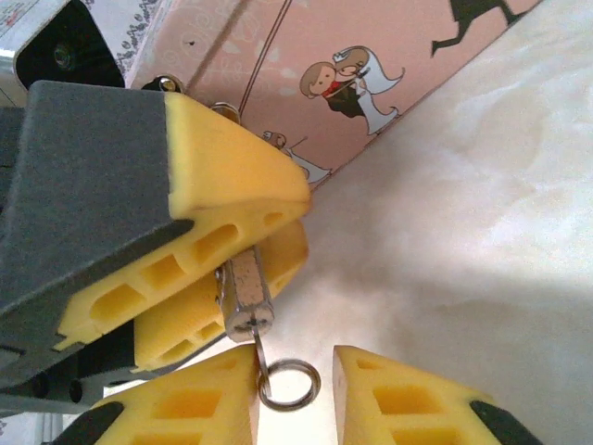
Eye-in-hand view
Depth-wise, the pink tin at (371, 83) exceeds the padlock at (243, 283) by 3.3 cm.
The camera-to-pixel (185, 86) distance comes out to 11.8 cm.
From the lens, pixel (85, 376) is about 10.0 cm away.
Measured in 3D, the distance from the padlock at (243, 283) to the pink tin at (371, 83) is 7.9 cm.
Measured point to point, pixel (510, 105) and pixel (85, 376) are 14.2 cm apart.
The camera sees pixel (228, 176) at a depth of 7.8 cm.
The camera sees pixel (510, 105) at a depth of 10.3 cm.
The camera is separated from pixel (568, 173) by 8.5 cm.
